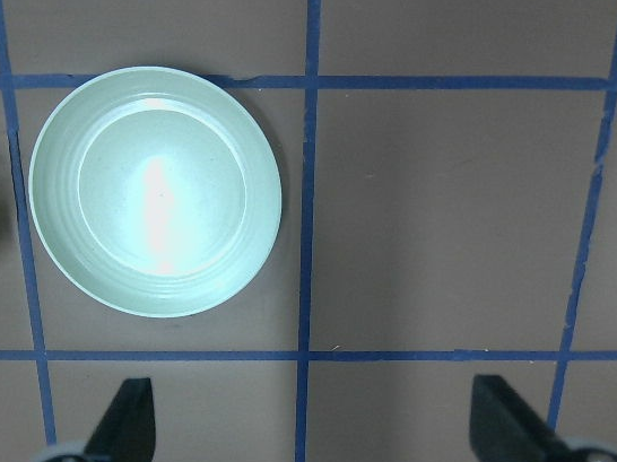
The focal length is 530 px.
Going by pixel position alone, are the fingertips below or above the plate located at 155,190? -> Below
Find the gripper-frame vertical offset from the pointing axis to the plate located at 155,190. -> Up: 3.7 centimetres
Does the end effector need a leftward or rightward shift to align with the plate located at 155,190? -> Left
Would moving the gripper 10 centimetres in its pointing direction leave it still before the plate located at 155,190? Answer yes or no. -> Yes
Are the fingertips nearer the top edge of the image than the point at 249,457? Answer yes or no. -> Yes
